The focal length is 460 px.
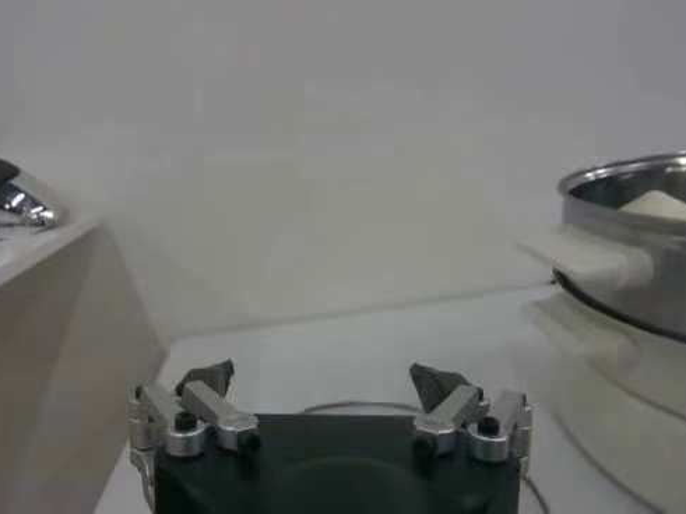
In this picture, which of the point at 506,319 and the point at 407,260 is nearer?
the point at 506,319

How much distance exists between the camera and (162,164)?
614mm

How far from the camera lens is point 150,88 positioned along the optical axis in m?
0.583

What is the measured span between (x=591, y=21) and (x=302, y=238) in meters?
0.473

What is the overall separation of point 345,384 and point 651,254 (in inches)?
13.27

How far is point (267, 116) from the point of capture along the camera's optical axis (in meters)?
0.611

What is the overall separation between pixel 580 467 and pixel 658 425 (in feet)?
0.302

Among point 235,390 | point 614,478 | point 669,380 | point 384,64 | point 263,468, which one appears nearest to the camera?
point 263,468

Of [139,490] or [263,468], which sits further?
[139,490]

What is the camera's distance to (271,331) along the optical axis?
67.5 centimetres

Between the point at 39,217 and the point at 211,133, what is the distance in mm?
242

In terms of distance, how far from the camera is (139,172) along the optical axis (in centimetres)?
61.4

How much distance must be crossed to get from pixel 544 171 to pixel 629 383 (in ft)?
1.330

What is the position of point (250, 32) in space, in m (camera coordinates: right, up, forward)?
(-0.118, 0.285, 0.577)

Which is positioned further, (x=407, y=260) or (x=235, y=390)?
(x=407, y=260)

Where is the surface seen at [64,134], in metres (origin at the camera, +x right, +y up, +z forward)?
(-0.374, 0.164, 0.587)

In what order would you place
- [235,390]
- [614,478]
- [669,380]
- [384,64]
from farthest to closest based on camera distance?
1. [384,64]
2. [235,390]
3. [614,478]
4. [669,380]

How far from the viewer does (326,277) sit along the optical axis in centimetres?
69.1

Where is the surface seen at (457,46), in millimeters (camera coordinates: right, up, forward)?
(148, 274, 610)

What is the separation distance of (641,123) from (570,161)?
10.4 cm

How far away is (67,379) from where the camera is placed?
69.6 centimetres

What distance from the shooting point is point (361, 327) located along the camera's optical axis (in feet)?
2.158

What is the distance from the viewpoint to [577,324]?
1.157 ft
